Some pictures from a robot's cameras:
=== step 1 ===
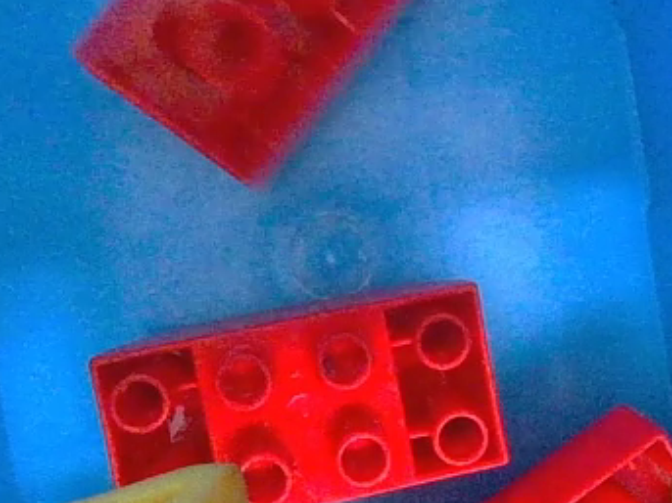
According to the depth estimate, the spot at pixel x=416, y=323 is 126mm from the camera.
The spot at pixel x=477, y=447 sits 126mm from the camera.
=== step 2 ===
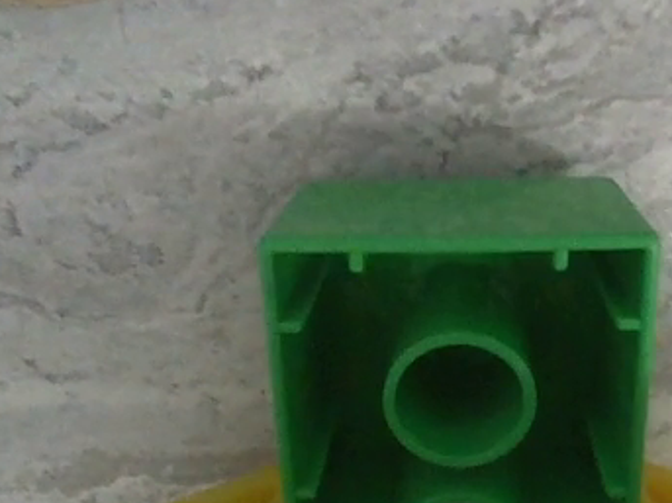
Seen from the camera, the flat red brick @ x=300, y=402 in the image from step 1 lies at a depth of 127mm.
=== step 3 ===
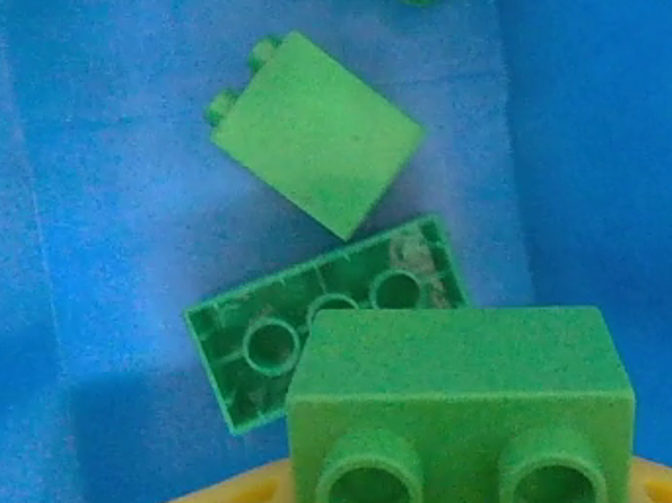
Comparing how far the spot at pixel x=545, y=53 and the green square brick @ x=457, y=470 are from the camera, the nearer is the green square brick @ x=457, y=470.
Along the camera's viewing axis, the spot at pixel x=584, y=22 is 145mm out.
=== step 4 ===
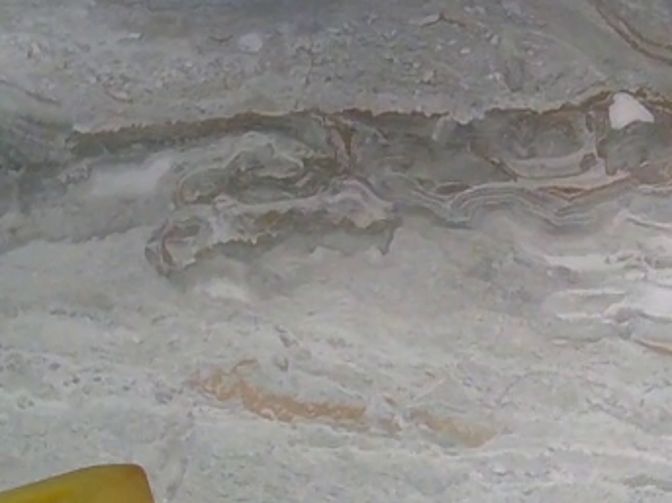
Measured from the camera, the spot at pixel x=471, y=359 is 324mm away.
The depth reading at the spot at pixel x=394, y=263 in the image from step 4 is 334mm.
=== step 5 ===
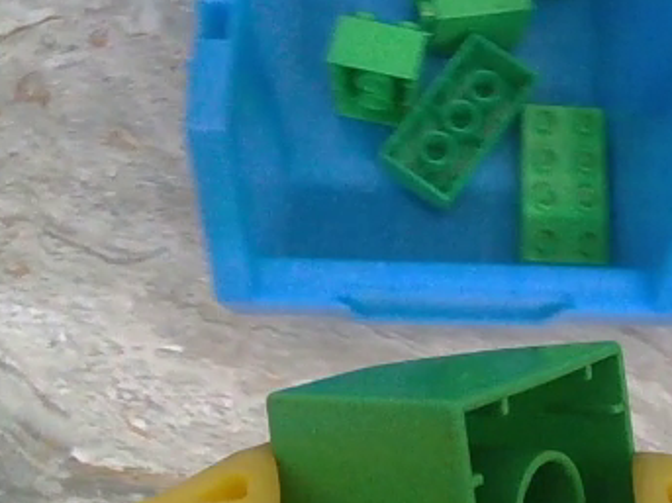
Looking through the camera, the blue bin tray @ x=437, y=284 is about 245mm away.
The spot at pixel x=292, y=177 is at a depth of 311mm.
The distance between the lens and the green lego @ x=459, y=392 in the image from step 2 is 77mm.
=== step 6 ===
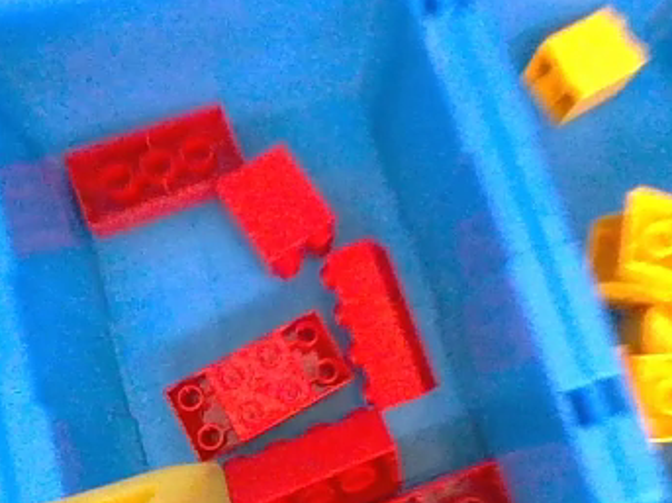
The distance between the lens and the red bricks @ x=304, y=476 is 276mm.
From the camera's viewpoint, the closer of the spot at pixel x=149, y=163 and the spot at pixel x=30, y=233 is the spot at pixel x=30, y=233.
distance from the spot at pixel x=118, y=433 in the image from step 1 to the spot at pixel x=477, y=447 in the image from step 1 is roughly 57mm
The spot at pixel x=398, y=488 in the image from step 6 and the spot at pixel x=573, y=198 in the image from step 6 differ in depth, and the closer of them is the spot at pixel x=398, y=488 in the image from step 6.
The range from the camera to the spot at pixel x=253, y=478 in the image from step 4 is 315mm.
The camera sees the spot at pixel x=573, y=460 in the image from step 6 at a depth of 215mm.
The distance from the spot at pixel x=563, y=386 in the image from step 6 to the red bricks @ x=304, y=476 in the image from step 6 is 105mm.
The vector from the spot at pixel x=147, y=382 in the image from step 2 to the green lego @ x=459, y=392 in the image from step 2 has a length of 38mm.
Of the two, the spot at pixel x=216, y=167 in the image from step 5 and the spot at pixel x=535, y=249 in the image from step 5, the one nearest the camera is the spot at pixel x=216, y=167 in the image from step 5.
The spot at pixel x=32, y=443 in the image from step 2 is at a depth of 99mm.
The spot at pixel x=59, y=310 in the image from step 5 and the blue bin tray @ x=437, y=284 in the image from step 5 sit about 150mm from each other.
